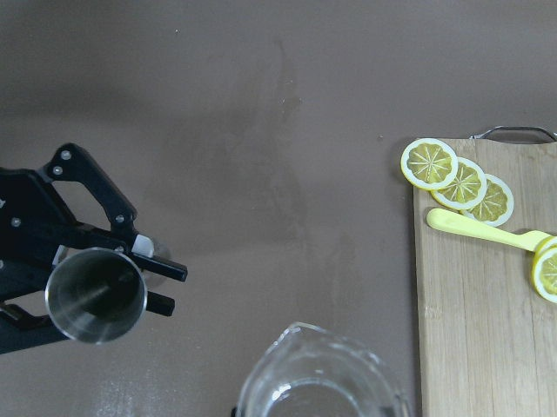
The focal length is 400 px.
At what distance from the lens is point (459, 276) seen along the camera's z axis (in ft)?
1.344

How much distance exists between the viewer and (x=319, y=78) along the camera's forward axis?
47.4 centimetres

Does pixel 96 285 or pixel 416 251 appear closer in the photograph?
pixel 96 285

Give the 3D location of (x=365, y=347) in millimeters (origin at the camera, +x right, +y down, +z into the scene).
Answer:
(89, 144, 413)

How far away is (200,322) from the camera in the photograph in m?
0.420

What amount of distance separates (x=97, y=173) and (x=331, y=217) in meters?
0.268

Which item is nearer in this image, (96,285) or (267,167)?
(96,285)

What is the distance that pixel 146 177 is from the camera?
451 mm

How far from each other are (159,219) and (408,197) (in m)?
0.275

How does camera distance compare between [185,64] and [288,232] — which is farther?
[185,64]

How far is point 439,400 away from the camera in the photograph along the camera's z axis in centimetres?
38.8

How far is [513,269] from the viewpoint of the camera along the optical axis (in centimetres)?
41.0

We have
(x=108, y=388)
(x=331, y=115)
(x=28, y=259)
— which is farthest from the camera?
(x=331, y=115)

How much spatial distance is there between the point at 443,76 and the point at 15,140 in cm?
50.1

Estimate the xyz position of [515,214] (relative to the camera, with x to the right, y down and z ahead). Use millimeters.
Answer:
(247, 7, 421)

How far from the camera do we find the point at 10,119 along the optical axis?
0.465m

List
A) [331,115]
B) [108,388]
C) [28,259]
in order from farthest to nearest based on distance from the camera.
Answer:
1. [331,115]
2. [108,388]
3. [28,259]

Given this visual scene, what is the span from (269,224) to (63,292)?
0.842 feet

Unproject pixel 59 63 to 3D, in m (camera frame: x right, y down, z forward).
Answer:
(-0.263, -0.172, 0.480)

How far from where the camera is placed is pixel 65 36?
1.597 ft

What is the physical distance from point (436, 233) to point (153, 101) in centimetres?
34.8

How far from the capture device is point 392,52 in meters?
0.480

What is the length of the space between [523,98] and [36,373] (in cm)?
61.1
